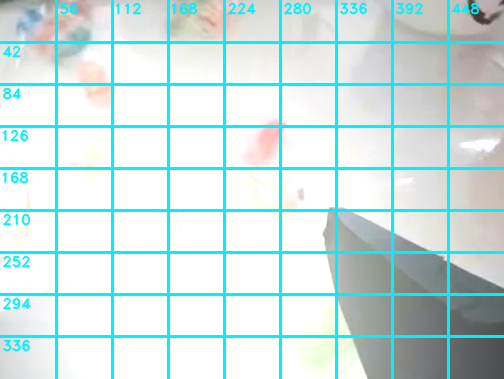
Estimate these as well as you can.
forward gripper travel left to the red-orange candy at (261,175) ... 15.4 cm
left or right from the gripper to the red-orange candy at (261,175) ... Right
